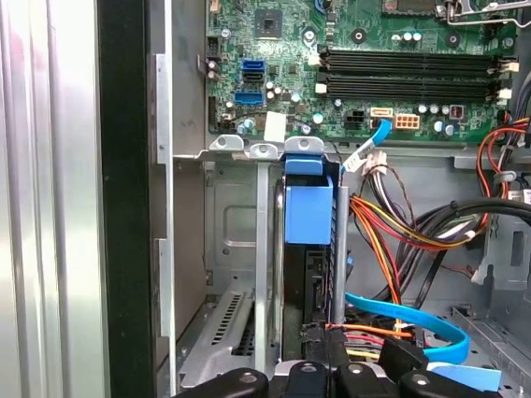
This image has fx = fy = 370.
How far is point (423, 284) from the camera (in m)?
0.32
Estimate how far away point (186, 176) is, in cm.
26.0
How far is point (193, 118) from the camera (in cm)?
26.7
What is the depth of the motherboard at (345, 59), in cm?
27.9
